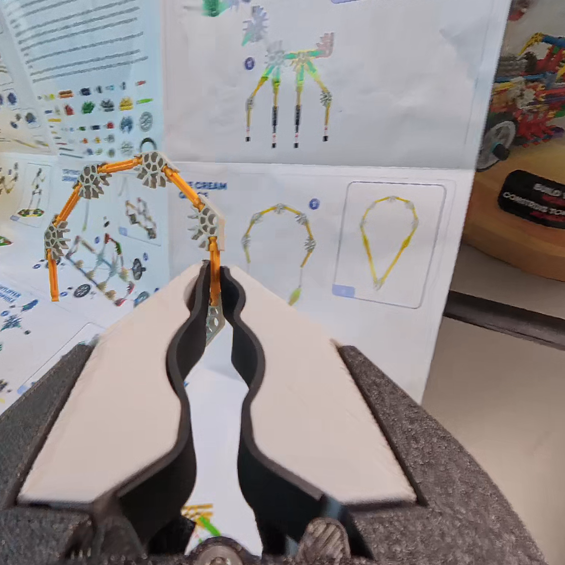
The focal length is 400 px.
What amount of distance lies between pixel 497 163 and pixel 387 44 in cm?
15.6

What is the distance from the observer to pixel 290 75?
25.4 cm

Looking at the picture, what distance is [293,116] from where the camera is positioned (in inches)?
10.23

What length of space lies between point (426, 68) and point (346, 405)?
20.8 cm

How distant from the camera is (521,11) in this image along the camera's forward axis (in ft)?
0.99

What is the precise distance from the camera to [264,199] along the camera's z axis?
277mm

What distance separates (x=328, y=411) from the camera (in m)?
0.08

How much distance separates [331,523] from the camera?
60 mm

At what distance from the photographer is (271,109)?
0.26 meters

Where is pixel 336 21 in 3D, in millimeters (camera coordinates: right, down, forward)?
(26, -141, 239)

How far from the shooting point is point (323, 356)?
0.313 ft

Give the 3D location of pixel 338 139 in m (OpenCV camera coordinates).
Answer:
(0.030, -0.083, 0.255)

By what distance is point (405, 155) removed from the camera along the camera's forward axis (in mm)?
245

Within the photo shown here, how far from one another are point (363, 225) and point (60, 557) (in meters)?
0.23

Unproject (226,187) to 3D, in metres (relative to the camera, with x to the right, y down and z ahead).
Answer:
(-0.041, -0.065, 0.284)
